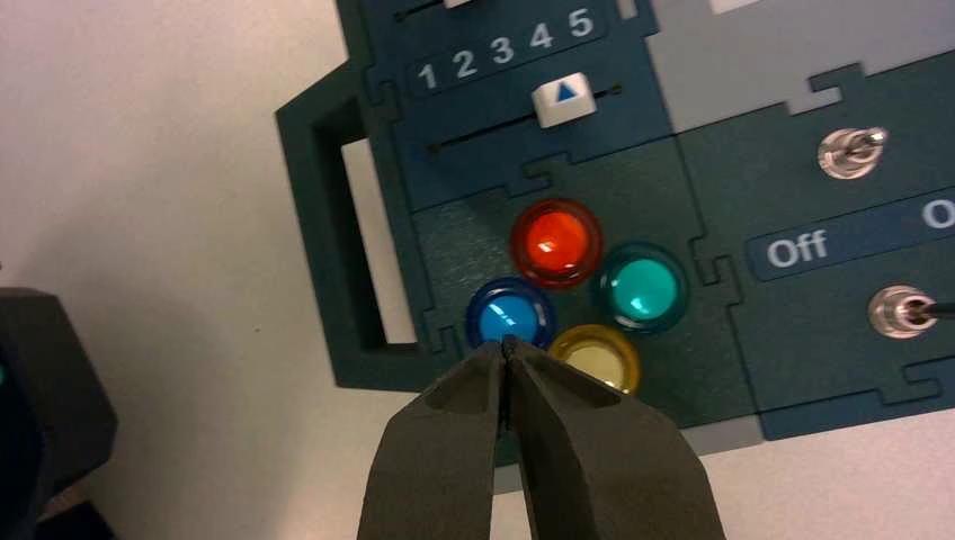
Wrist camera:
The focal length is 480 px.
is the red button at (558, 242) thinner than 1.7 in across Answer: Yes.
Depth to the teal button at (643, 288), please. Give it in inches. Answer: Somewhere near 6.2 in.
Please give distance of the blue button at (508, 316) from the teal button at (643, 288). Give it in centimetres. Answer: Just about 4.6 cm.
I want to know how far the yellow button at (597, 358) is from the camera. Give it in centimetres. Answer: 16.0 cm, roughly.
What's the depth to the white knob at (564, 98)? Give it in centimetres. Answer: I'd say 15.9 cm.
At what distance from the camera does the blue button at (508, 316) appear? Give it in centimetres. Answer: Approximately 16.5 cm.
